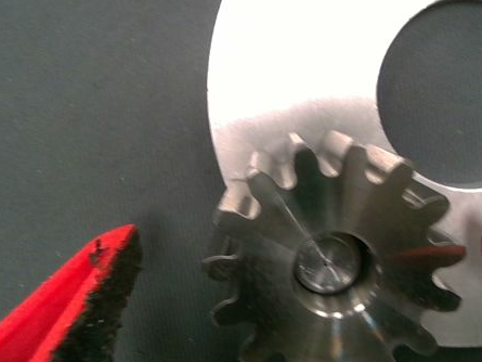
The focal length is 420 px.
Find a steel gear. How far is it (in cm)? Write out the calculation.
Pixel: (333, 250)
Edges: (217, 212), (423, 311)
Apparent span = √((423 - 217)² + (311 - 212)²) = 229 px
True span ≈ 4.3 cm
Depth = focal length · true span / apparent span = 420 · 4.3 / 229 = 7.9 cm
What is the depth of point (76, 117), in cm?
11.1
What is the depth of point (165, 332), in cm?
11.7
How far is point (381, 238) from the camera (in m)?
0.077
